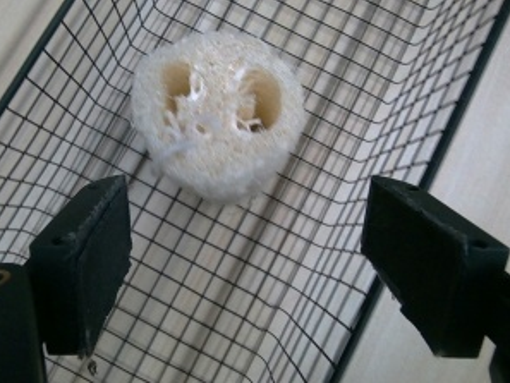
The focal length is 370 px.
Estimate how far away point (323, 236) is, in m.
0.206
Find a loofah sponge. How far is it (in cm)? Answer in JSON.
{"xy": [218, 93], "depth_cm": 12.9}
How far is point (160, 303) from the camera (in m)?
0.199
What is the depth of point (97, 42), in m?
0.214
